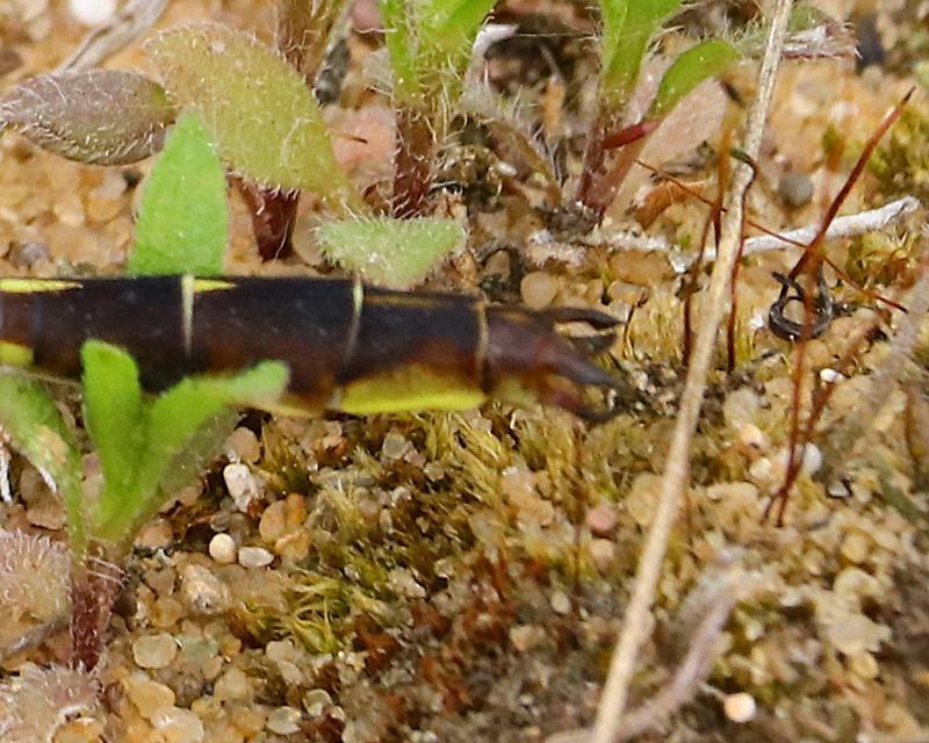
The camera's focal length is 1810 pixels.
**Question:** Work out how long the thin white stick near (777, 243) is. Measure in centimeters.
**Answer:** 1.0cm.

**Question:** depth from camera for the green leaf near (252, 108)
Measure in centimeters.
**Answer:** 5.8cm.

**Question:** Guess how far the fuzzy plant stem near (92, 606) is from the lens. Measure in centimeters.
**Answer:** 5.3cm.

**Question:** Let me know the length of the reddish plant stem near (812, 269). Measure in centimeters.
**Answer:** 1.3cm.

